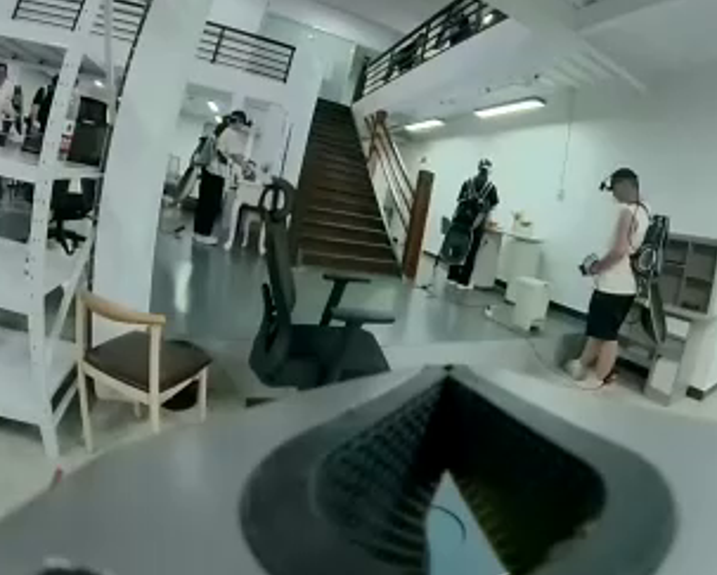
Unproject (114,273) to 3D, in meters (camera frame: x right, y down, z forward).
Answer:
(-1.046, -0.016, 1.468)

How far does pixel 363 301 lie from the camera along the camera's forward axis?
2.824 m

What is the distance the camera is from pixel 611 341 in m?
2.159

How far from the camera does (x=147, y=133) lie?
1.348 meters

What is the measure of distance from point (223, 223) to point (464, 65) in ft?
10.191

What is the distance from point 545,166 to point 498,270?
137.6cm

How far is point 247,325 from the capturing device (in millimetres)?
2036

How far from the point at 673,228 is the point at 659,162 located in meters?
0.611

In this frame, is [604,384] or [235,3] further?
[235,3]

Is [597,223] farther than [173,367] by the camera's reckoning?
Yes

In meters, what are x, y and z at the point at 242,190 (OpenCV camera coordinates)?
(-1.281, -1.001, 3.788)

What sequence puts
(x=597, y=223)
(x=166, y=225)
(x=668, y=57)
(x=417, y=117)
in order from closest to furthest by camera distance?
(x=668, y=57) → (x=597, y=223) → (x=166, y=225) → (x=417, y=117)

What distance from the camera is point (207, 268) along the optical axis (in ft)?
9.658

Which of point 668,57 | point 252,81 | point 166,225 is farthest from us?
point 252,81

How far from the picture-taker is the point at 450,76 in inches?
129.77

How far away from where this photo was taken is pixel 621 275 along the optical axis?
197.7cm

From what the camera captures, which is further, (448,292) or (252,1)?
(252,1)

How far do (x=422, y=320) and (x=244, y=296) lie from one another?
1256 millimetres

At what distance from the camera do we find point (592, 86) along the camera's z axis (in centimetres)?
276.7

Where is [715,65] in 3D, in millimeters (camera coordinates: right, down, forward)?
(2831, -1648, 1558)

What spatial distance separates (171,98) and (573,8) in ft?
8.595

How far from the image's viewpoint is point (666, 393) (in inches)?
78.83

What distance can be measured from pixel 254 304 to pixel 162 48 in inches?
62.39
